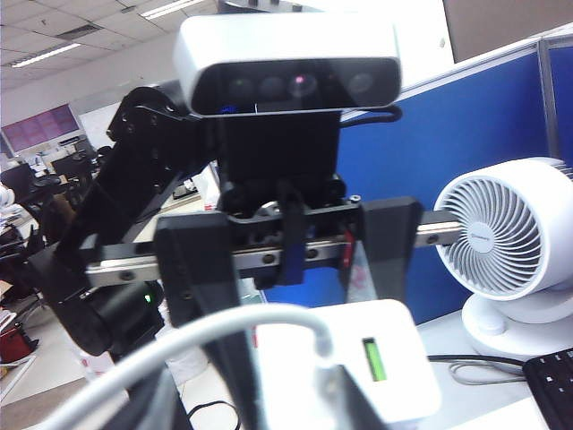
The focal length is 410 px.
### the depth at the surface at (x=53, y=267) in mm? Tell me briefly.
From the lens, the surface at (x=53, y=267) is about 388 mm away.

### the depth at the surface at (x=105, y=59) in mm? Tell me briefly.
From the lens, the surface at (x=105, y=59) is about 5714 mm away.

### the depth at the surface at (x=401, y=346) in mm? Tell me briefly.
From the lens, the surface at (x=401, y=346) is about 106 mm away.

### the depth at the surface at (x=518, y=312) in mm? Tell me briefly.
From the lens, the surface at (x=518, y=312) is about 634 mm away.

